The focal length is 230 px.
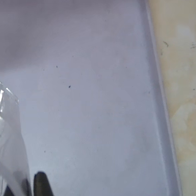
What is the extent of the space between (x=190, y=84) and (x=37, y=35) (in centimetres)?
16.0

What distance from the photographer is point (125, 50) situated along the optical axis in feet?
0.80

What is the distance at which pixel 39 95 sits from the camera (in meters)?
0.24

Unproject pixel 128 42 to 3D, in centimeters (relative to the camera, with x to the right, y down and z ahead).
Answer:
(2.9, -5.3, 24.4)

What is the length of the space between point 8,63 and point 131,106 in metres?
0.13

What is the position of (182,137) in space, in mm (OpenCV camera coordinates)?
(78, 33, 275)

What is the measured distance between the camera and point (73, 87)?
24.2 centimetres

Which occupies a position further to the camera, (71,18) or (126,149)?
(126,149)

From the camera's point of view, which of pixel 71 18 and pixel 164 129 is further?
pixel 164 129

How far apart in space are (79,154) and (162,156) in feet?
0.27

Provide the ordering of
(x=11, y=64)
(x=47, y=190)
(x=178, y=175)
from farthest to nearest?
(x=178, y=175), (x=11, y=64), (x=47, y=190)

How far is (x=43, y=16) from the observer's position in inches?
8.77

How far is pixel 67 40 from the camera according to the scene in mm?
232

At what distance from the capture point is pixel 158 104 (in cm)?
25.9

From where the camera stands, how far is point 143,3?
0.23 metres

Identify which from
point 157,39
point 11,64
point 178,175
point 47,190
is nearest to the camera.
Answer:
point 47,190

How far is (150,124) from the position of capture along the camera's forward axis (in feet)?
0.86

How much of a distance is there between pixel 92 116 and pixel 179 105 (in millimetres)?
87

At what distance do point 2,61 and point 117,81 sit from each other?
12.1 centimetres

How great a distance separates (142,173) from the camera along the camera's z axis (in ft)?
0.89

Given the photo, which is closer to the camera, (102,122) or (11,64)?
(11,64)

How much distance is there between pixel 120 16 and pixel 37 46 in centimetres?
8.9

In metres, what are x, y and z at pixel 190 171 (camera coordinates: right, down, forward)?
(0.085, 0.065, 0.282)
